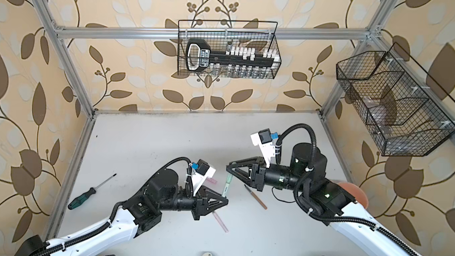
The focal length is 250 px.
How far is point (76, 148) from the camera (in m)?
1.15
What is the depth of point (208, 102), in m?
1.22
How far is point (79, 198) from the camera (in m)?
0.92
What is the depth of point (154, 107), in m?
1.25
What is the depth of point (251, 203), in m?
0.93
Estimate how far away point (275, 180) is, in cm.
59.8
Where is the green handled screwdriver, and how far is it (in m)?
(84, 197), 0.920 m
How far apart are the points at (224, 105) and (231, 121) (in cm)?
8.6
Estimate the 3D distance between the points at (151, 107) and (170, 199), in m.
0.70
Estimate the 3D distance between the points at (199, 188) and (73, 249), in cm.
31.1
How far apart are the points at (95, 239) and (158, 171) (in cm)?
19.5
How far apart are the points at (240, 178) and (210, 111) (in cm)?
66.5
